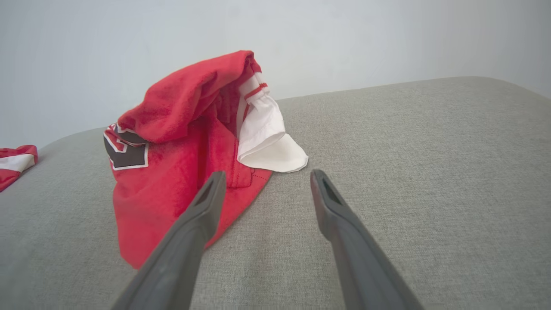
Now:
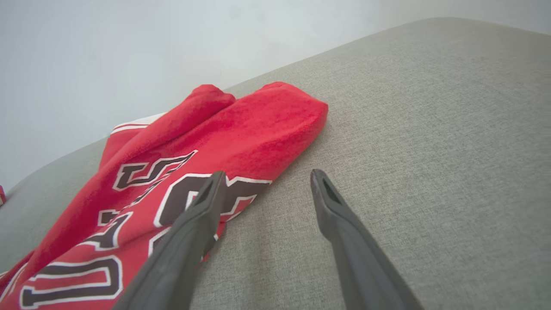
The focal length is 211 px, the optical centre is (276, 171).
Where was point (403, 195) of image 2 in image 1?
[454, 272]
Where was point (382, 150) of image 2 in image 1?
[437, 218]
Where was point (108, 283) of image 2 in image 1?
hidden
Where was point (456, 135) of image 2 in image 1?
[511, 221]
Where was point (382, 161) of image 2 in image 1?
[435, 229]
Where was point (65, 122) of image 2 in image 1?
[104, 95]
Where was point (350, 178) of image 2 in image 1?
[402, 239]
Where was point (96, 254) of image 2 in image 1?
hidden
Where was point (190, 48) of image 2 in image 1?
hidden
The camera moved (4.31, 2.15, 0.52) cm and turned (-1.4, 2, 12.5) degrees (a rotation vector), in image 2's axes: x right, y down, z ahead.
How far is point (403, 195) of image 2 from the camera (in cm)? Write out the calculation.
Same point in image 1: (454, 272)
Lens distortion: too large to triangulate
Depth by eye ≈ 13.5 cm
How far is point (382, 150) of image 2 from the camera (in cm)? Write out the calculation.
Same point in image 1: (437, 218)
Lens distortion: small
With the camera's turn undone = (437, 218) rotated by (1.4, -2, -12.5) degrees = (431, 177)
Disparity in x = 431 - 382 = 49 px
Pixels from centre = 431 - 276 = 155 px
Depth = (focal length · move right - pixels from centre · move ahead) / disparity = (211 · 4.31 - 155 · 0.52) / 49 = (909.41 - 80.6) / 49 = 828.81 / 49 = 16.9 cm
